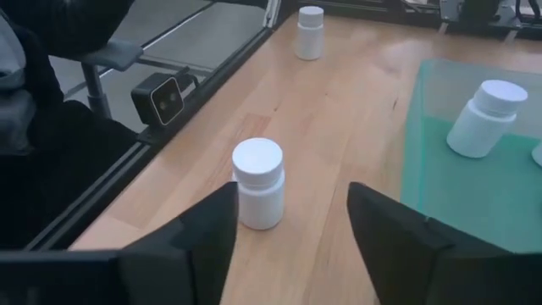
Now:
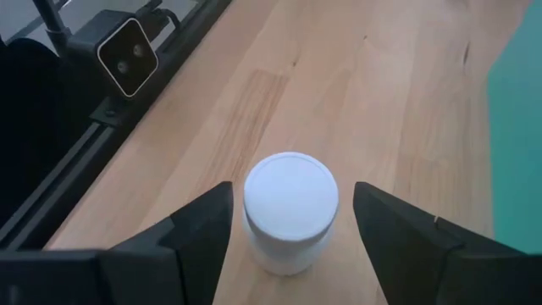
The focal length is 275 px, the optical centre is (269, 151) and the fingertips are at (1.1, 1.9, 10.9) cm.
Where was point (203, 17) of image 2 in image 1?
[215, 81]
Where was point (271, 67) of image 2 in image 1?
[259, 111]
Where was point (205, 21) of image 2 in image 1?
[216, 83]
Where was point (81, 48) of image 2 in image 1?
[141, 93]
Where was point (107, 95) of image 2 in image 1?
[149, 124]
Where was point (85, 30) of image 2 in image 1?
[144, 83]
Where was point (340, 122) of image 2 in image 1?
[304, 144]
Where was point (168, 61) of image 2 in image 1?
[190, 106]
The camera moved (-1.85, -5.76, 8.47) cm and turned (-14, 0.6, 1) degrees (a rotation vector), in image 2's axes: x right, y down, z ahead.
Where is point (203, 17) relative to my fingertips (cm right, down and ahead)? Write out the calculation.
Same point in image 1: (215, 81)
Lens distortion: small, but there's too little parallax to triangulate reliably
Estimated depth ≈ 25.8 cm
Right of the camera ≈ -6.3 cm
Down from the camera ≈ -12.7 cm
Offset = (right, down, depth) - fingertips = (-6.3, -12.7, 25.8) - (1.1, 1.9, 10.9) = (-7.4, -14.6, 14.9) cm
Between the fingers? no
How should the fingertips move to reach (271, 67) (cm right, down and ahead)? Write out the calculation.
Same point in image 1: (259, 111)
Lens distortion: small
Corrected for the turn = (259, 111) rotated by (14, -0.6, -1) degrees = (254, 39)
Disparity in y = 39 - 67 = -28 px
Pixels from centre = 39 - 151 = -112 px
Depth = (focal length × move down - pixels from centre × move ahead) / disparity = (275 × (-5.76) - (-112) × 8.47) / (-28) = (-1584 - (-948.64)) / (-28) = -635.36 / (-28) = 22.7 cm
Right of the camera = (x - centre x) × depth / focal length = (271 - 269) × 22.7 / 275 = 0.2 cm
Down from the camera = (y - centre y) × depth / focal length = (67 - 151) × 22.7 / 275 = -6.9 cm
Offset = (right, down, depth) - fingertips = (0.2, -6.9, 22.7) - (1.1, 1.9, 10.9) = (-0.9, -8.8, 11.8) cm
Between the fingers? no
